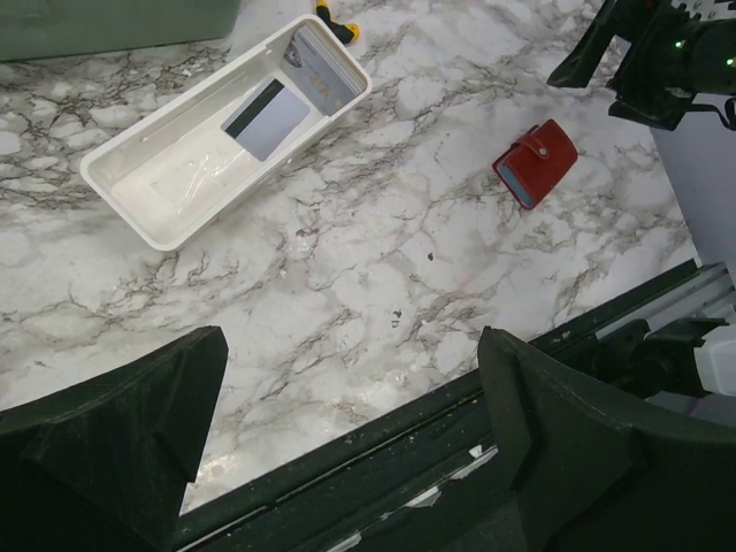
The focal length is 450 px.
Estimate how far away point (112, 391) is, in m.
0.09
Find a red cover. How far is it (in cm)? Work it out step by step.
Location: (541, 158)
Edges: (515, 140), (557, 182)
Size in pixels = √((557 - 515)² + (182 - 140)²) = 59 px
Physical size ≈ 7.6 cm
Distance from the camera = focal length × physical size / size in pixels = 450 × 7.6 / 59 = 58.0 cm
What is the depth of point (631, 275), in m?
0.64
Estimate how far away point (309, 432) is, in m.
0.44
